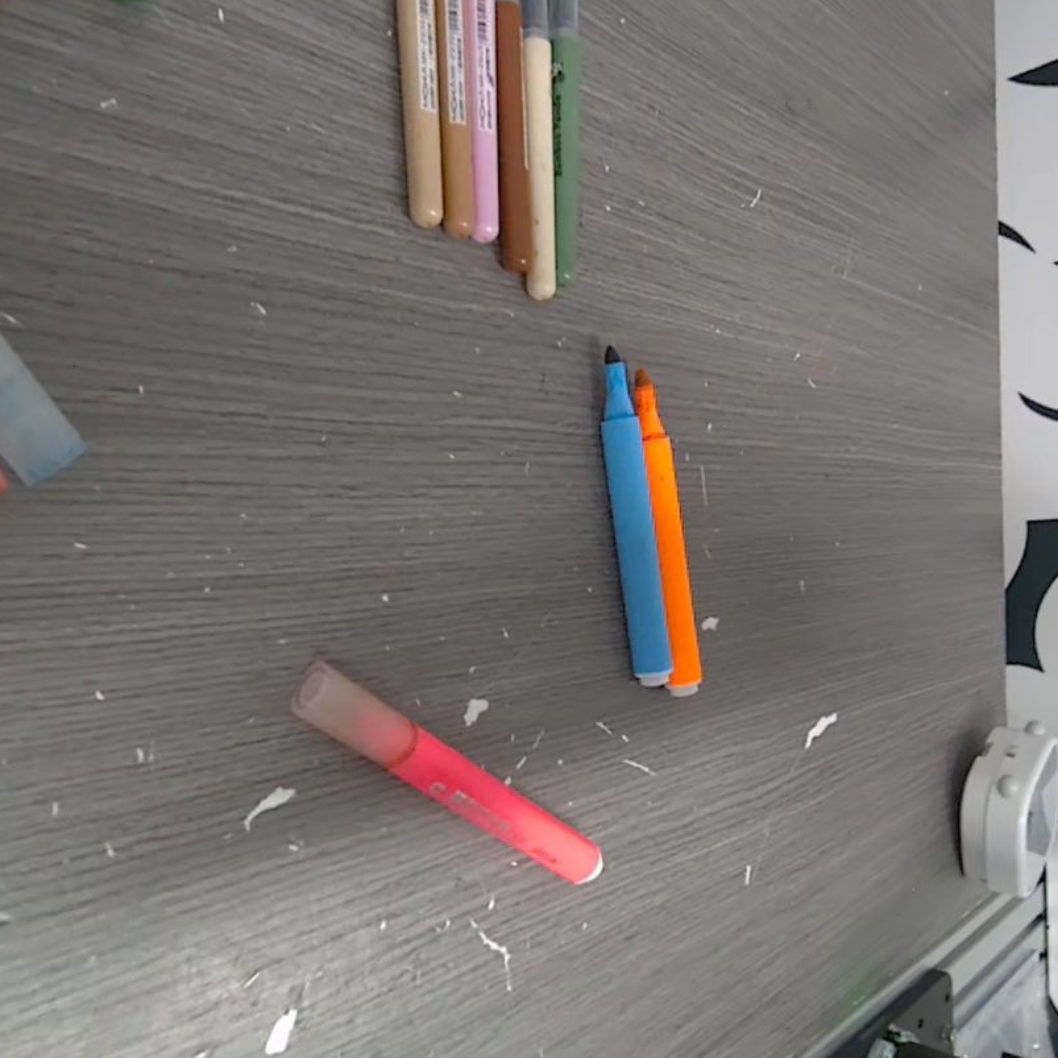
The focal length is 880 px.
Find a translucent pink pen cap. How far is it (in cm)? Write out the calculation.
Position in the image: (336, 705)
Edges: (302, 683), (408, 754)
Span in the image = √((408 − 302)² + (754 − 683)²) = 128 px
True span ≈ 3.7 cm
Distance from the camera = focal length × true span / span in the image = 880 × 3.7 / 128 = 25.4 cm
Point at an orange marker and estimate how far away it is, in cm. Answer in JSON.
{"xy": [643, 391], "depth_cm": 34.8}
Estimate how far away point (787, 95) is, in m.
0.443
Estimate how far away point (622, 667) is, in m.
0.354
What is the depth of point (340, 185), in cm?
26.2
